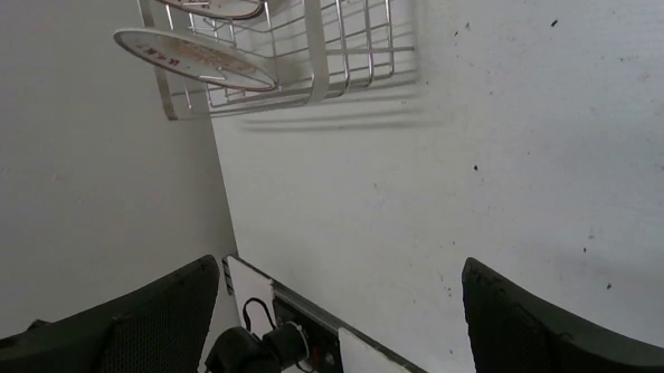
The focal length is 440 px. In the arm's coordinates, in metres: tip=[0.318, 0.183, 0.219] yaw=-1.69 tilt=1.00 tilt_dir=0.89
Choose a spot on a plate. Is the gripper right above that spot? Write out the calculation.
Plate: pixel (197, 58)
Where the gripper would land: (617, 162)
Offset right in the picture ≈ -0.389 m
Offset up in the picture ≈ 0.039 m
Picture right, in the arm's axes = (cos(yaw), sin(yaw)) = (cos(-1.69), sin(-1.69)) = (-0.119, -0.993)
Picture up, in the arm's axes = (-sin(yaw), cos(yaw)) = (0.993, -0.119)
Move = offset right · picture right + offset up · picture up = -0.389 · (-0.119, -0.993) + 0.039 · (0.993, -0.119) = (0.085, 0.382) m
New position = tip + move = (0.318, 0.183) + (0.085, 0.382) = (0.403, 0.565) m
Distance to move = √(0.085² + 0.382²) = 0.391 m
Lined up (within 0.02 m)? 0.391 ≥ 0.02, so no
